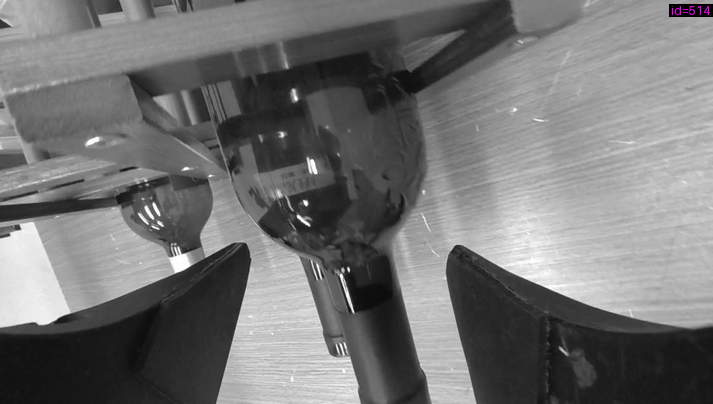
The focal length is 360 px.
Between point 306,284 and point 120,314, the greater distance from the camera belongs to point 306,284.
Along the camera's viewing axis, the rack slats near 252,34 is 7.2 cm out.
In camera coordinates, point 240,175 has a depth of 12.1 cm.
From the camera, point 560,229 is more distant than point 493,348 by 14.9 cm.
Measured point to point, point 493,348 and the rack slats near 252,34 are 9.7 cm apart.
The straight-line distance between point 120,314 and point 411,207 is 9.1 cm.
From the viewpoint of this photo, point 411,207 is 12.9 cm away.
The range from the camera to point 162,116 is 8.5 cm.
